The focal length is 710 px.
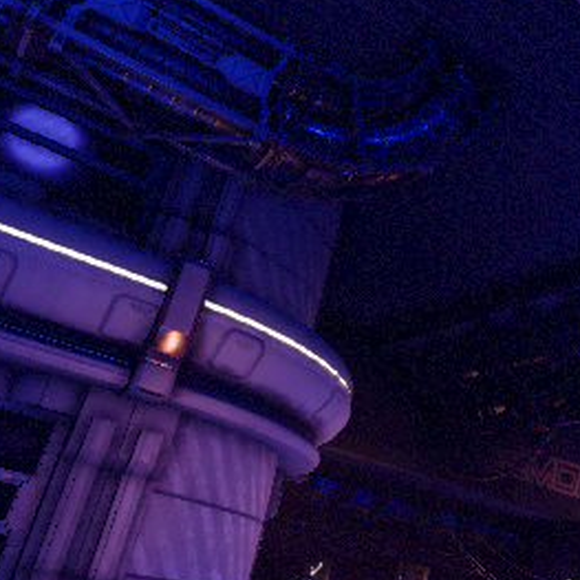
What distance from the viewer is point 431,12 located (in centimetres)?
862

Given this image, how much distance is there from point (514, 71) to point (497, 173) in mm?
2572

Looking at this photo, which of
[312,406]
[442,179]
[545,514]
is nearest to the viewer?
[312,406]

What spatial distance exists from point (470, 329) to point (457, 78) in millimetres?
9400

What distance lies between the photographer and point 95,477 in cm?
936

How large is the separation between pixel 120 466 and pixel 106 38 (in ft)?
16.8

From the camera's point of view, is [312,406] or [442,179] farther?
[442,179]

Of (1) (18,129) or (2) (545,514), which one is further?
(2) (545,514)

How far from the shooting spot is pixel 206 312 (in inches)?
369

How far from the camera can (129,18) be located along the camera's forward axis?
7133 millimetres

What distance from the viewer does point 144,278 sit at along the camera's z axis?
30.2 ft

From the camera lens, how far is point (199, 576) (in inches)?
395

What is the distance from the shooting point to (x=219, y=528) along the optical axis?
10.3 m

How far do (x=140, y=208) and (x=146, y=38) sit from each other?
11.7ft

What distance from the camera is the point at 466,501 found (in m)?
24.0

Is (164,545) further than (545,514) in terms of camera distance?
No

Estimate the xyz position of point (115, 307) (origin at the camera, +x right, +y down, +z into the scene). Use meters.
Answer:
(-1.95, 0.18, 8.99)

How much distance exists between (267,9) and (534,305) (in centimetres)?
896

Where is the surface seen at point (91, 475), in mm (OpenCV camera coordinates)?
(-2242, 2191, 9251)

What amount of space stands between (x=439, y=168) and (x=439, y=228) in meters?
2.17

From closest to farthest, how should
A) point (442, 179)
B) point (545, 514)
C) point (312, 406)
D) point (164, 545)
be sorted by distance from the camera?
point (164, 545) → point (312, 406) → point (442, 179) → point (545, 514)

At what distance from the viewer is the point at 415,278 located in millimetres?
16308

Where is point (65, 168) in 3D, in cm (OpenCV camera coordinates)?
(-294, -170, 1040)
